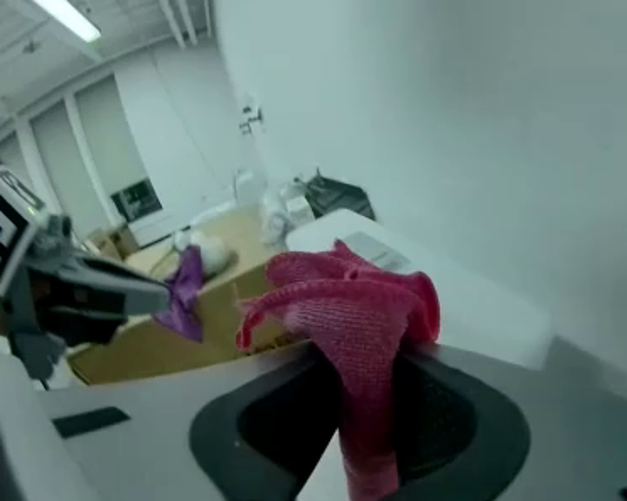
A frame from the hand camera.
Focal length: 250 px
(1) How far does the camera sit from the red cloth near column 346, row 317?
Solution: Roughly 90 mm
(2) point column 364, row 409 further from lens than point column 251, row 277
Solution: No
(3) how far away is point column 164, row 115 from the red cloth near column 346, row 317
Solution: Roughly 4282 mm
(4) What's farther from the viewpoint: point column 405, row 75 or point column 159, row 370?
Solution: Point column 159, row 370
(5) How far is point column 364, row 280 from where the picture was taken?
Solution: Roughly 96 mm
(6) Distance of point column 364, row 280 relative to point column 159, row 370?
Solution: Roughly 651 mm
